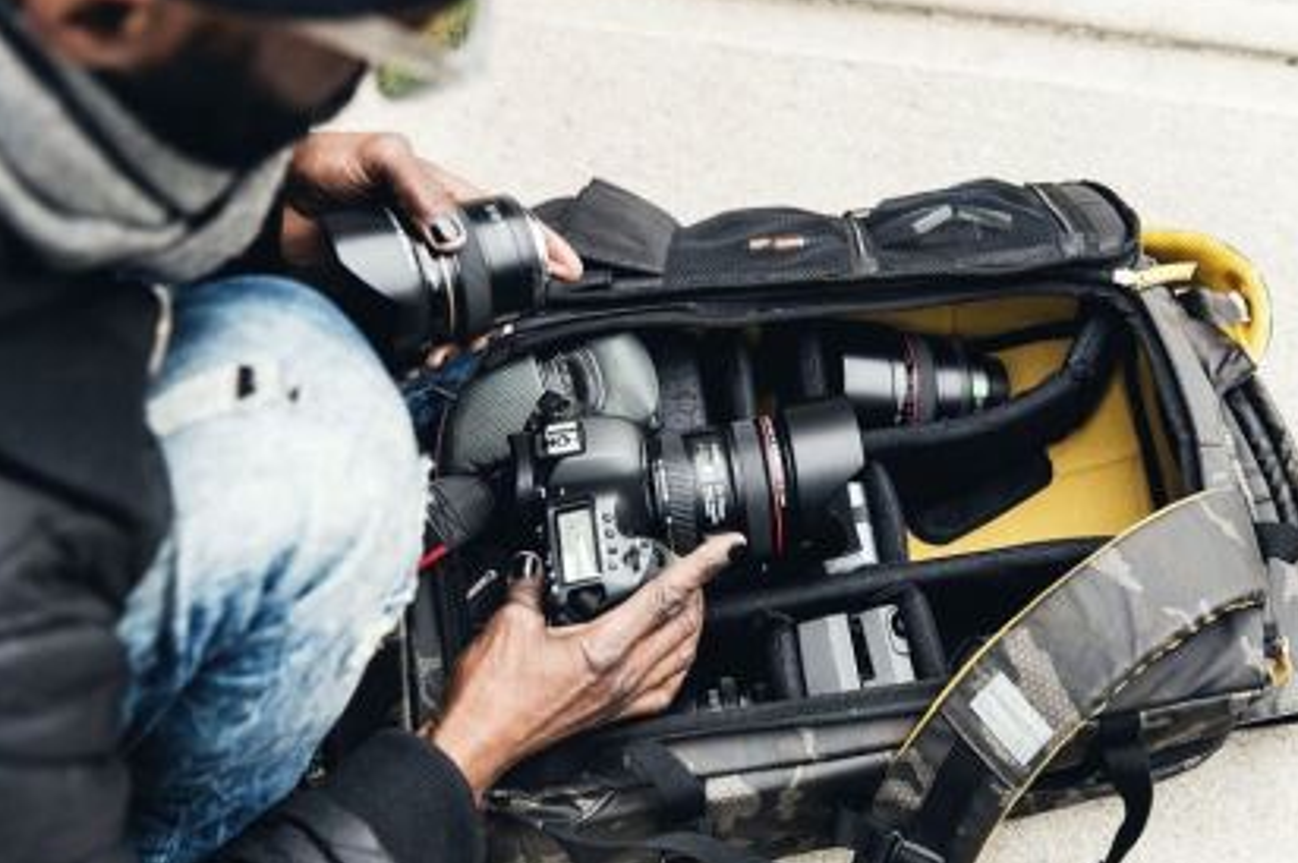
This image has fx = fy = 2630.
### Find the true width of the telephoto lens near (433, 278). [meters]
0.07 m

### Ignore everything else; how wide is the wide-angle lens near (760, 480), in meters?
0.08 m

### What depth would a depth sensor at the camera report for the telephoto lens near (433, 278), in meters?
1.37 m

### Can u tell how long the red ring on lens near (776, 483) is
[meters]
0.08 m

